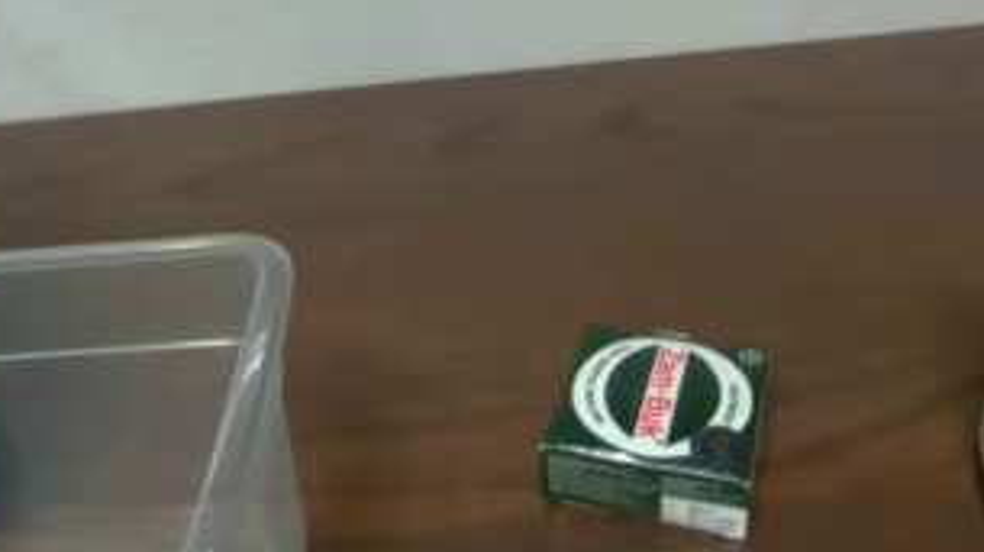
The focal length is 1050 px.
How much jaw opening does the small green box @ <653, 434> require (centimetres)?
5.8 centimetres
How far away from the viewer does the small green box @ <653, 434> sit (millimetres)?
315 millimetres
